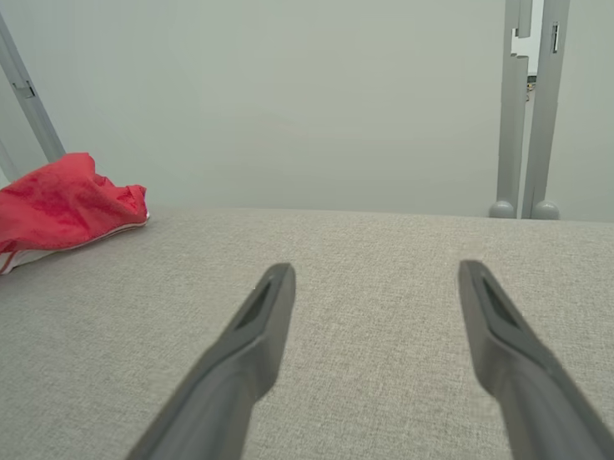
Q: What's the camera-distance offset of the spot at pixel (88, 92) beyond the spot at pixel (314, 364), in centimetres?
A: 65.3 centimetres
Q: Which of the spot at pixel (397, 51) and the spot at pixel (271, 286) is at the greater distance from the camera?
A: the spot at pixel (397, 51)
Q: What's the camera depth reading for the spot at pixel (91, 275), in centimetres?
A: 40.0 centimetres
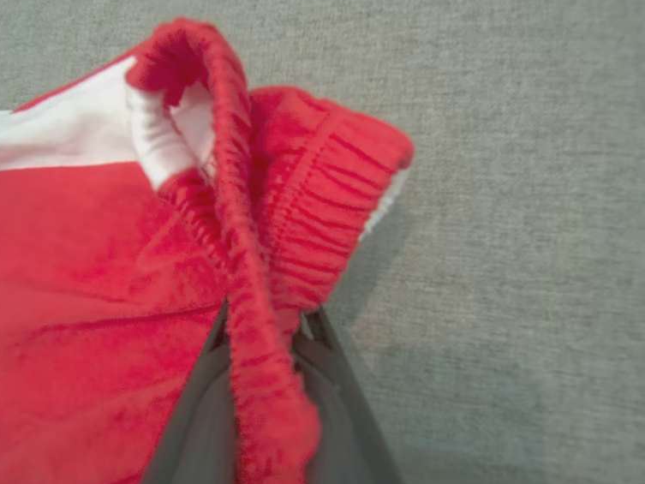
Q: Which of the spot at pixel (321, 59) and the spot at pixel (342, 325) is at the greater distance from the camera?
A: the spot at pixel (321, 59)
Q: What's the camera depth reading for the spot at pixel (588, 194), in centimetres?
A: 11.9 centimetres
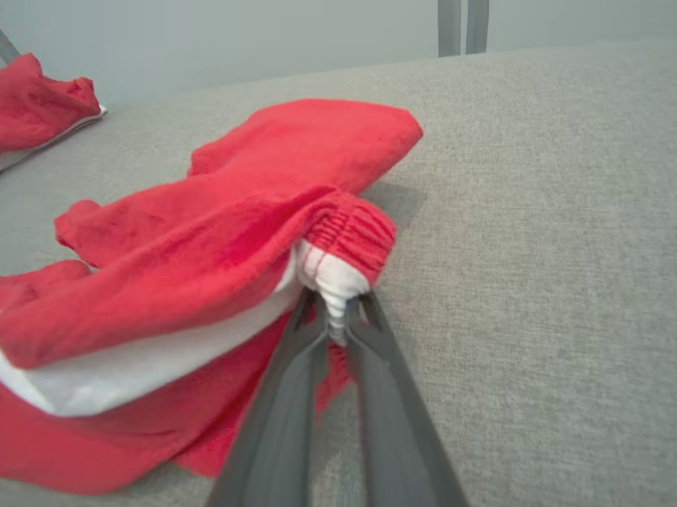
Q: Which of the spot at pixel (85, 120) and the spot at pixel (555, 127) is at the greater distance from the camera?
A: the spot at pixel (85, 120)
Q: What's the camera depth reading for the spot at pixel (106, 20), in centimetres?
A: 66.2 centimetres
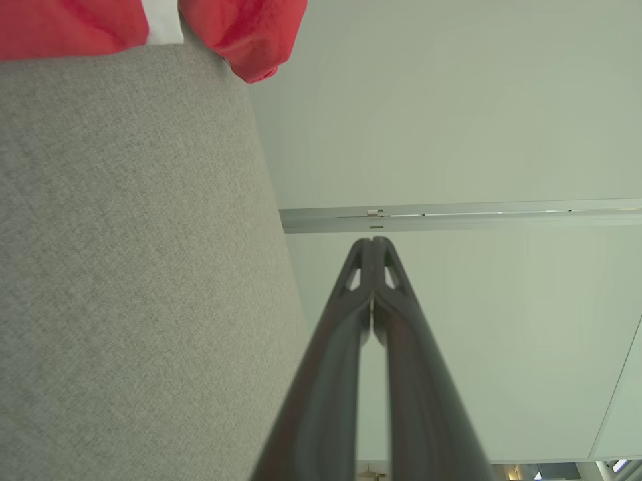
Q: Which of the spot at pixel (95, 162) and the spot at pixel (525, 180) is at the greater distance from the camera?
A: the spot at pixel (525, 180)
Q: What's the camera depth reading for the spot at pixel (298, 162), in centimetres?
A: 73.3 centimetres
